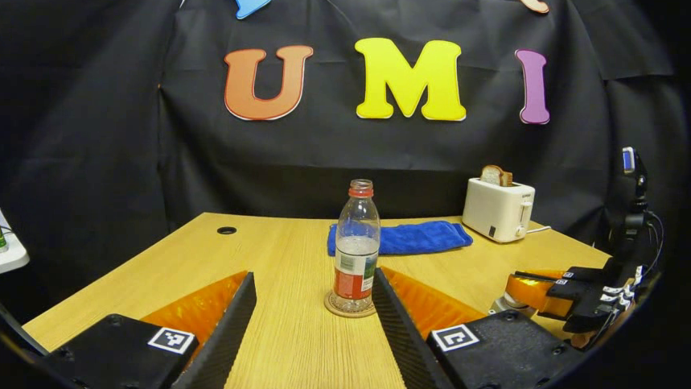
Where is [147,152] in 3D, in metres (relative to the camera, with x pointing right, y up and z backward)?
(-0.631, 0.134, -0.625)

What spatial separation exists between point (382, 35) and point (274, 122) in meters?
0.463

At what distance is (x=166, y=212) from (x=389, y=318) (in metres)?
0.872

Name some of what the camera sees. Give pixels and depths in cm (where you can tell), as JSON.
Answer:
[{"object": "water bottle", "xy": [356, 244]}, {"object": "round coaster", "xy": [331, 305], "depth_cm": 34.6}, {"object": "white teapot", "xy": [498, 308]}]

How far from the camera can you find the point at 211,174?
0.728m

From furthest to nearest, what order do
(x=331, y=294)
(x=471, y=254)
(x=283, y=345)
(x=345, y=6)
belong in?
(x=345, y=6), (x=471, y=254), (x=331, y=294), (x=283, y=345)

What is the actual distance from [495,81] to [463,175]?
36.0cm

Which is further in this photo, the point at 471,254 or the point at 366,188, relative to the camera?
the point at 471,254

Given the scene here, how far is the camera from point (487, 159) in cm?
69.8

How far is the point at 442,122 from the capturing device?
0.685 m

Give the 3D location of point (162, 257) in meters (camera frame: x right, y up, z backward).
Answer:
(-0.360, -0.158, -0.403)

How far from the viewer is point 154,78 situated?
0.588 meters

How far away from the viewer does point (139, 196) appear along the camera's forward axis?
0.614m

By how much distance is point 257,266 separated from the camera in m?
0.446

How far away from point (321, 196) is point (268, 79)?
0.444 metres

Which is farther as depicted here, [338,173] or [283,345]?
[338,173]

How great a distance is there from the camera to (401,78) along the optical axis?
665 millimetres

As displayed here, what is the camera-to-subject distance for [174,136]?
68.4 centimetres
